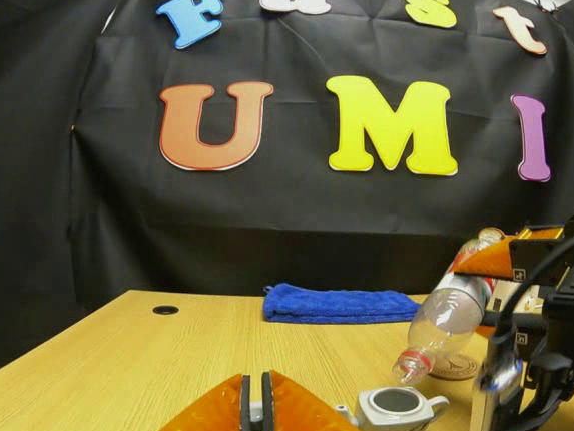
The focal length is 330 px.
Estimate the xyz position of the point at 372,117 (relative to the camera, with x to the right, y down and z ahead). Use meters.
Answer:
(0.214, -0.278, 0.738)

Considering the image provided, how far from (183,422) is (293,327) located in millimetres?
448

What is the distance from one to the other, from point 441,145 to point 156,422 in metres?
0.832

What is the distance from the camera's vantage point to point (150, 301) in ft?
1.998

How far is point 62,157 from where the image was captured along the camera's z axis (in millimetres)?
676

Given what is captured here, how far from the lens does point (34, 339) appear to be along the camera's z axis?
0.529 meters

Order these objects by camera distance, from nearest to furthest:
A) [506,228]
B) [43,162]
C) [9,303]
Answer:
[9,303]
[43,162]
[506,228]

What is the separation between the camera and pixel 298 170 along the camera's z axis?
740mm

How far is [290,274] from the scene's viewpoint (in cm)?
72.8

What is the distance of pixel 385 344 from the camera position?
0.442 meters

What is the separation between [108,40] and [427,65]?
972 mm

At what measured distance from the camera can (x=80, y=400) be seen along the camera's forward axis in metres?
0.209

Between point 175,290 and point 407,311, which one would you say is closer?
point 407,311

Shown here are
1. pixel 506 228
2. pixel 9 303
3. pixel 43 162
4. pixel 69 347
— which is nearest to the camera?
pixel 69 347

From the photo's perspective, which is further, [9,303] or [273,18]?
[273,18]

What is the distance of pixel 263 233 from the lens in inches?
28.44

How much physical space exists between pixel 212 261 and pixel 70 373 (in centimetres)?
48.5

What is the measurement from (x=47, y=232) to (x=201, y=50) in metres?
0.704

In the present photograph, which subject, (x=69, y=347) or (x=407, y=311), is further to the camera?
(x=407, y=311)

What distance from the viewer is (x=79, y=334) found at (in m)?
0.375

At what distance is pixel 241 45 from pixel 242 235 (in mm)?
609

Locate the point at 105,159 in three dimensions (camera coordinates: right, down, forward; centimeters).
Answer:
(-47.2, -17.7, 72.6)

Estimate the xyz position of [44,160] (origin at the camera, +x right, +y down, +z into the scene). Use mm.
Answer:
(-602, -174, 616)
